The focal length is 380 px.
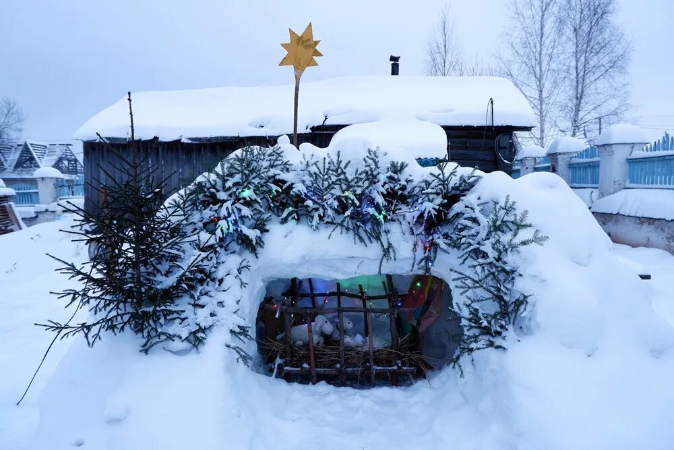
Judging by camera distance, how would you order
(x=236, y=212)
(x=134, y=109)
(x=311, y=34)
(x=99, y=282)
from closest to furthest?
(x=99, y=282), (x=236, y=212), (x=311, y=34), (x=134, y=109)

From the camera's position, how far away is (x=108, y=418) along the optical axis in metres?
2.69

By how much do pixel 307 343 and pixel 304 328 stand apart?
18cm

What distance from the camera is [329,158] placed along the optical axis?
398 centimetres

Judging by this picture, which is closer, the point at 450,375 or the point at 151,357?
the point at 151,357

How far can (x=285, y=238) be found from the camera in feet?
12.0

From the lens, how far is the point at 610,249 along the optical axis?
11.7 feet

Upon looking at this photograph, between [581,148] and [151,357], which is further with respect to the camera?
[581,148]

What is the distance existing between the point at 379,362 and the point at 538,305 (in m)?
1.99

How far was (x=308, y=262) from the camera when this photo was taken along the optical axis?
146 inches

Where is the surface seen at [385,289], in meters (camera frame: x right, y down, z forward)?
(0.59, 0.78, 4.51)

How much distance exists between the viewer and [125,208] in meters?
3.16

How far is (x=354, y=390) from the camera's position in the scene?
3938 millimetres

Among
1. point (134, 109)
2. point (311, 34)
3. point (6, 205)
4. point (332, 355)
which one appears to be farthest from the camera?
point (6, 205)

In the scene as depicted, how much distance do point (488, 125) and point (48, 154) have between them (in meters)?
34.1

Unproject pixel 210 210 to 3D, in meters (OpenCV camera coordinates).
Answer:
(-1.24, -0.14, 3.69)

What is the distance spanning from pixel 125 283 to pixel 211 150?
6.87 meters

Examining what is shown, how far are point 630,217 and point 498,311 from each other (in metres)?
7.20

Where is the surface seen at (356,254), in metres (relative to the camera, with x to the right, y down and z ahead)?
(0.19, 0.28, 3.64)

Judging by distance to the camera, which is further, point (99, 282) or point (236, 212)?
point (236, 212)

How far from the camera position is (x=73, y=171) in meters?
31.5

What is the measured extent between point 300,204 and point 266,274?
2.58ft

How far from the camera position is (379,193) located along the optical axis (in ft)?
12.3
